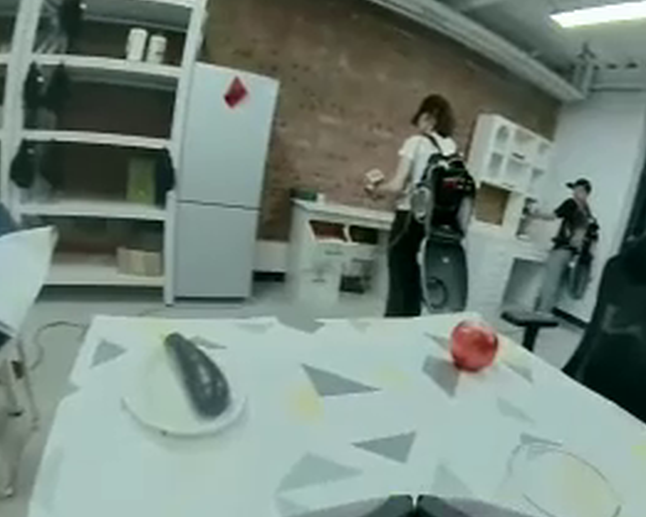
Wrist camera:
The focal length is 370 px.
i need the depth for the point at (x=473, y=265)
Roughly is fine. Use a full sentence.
Along the camera's viewing axis, the point at (x=473, y=265) is 3.3 m out.
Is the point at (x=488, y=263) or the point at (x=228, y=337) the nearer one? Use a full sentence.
Of the point at (x=228, y=337) and the point at (x=488, y=263), the one nearer the lens is the point at (x=228, y=337).
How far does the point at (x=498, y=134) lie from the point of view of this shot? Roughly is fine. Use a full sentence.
Measured from the camera, the point at (x=498, y=134) is 3.3 m away.
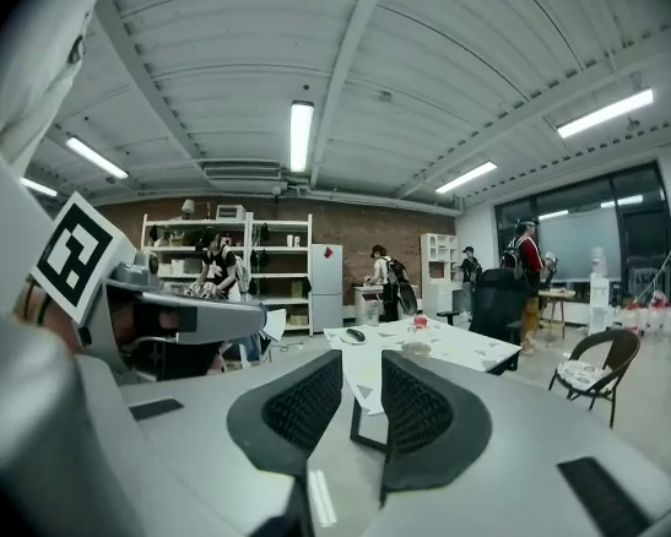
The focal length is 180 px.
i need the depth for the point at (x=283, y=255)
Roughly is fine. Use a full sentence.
Along the camera's viewing axis, the point at (x=283, y=255) is 3.4 m out.
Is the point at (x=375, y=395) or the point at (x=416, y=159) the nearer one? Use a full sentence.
Of the point at (x=416, y=159) and the point at (x=375, y=395), the one nearer the lens is the point at (x=375, y=395).
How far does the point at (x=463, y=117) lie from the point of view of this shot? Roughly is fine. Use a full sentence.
Measured from the camera, the point at (x=463, y=117) is 1.5 m away.
